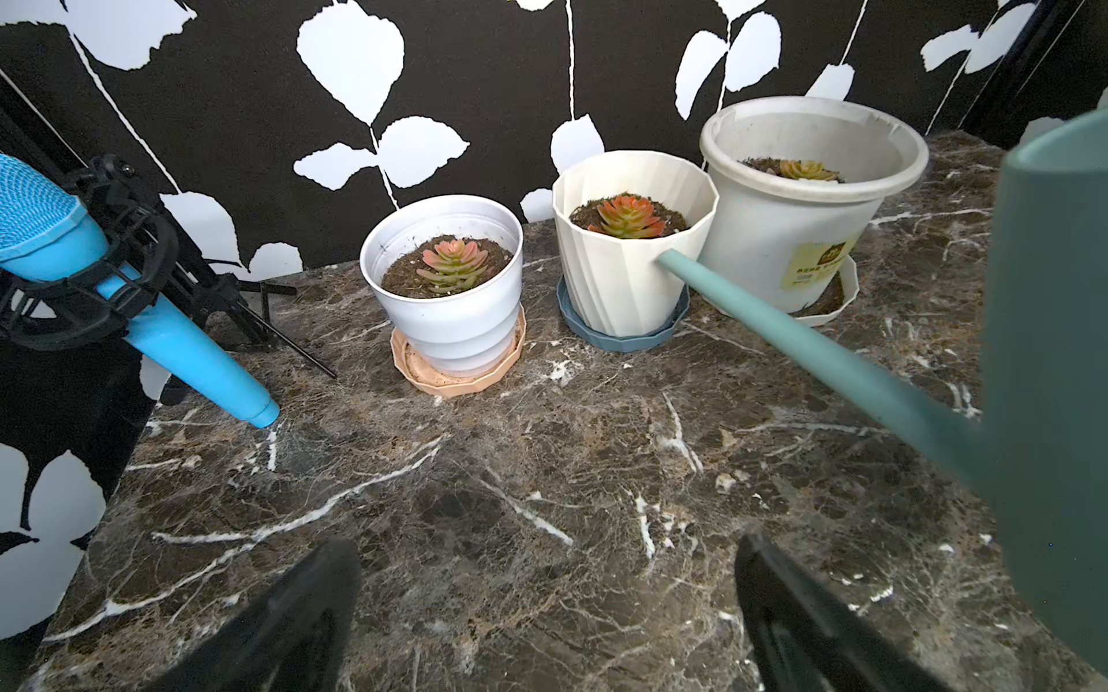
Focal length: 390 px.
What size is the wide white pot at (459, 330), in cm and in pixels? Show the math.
Actual span ~ 14.9 cm
Edge pixels: (441, 196), (441, 371)
Span in pixels = 371 - 196 = 175 px
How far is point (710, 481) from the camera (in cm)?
29.6
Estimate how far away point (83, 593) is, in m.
0.282
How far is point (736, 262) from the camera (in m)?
0.365
